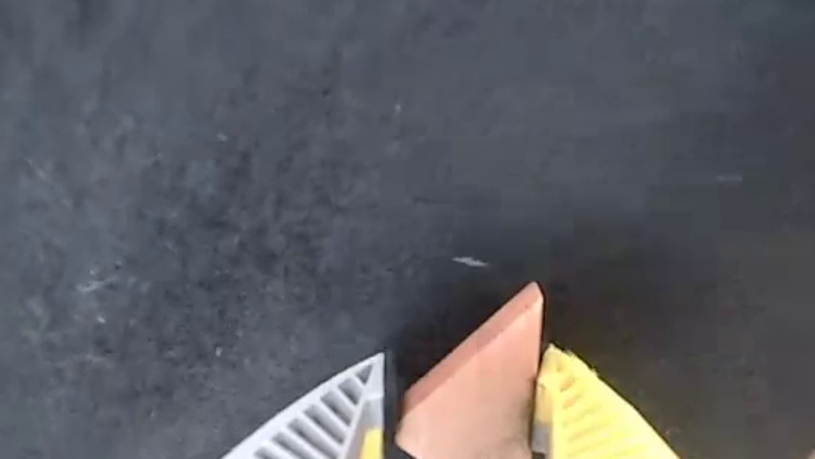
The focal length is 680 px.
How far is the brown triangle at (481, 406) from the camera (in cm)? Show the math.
Real size ≈ 2.3 cm
Edges: (403, 400), (532, 410)
Size in the image = √((532 - 403)² + (410 - 400)²) = 129 px
Depth = focal length × real size / size in the image = 680 × 2.3 / 129 = 12.1 cm
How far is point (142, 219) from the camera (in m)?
0.113
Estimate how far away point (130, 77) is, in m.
0.103
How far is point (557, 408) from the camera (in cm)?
10.9
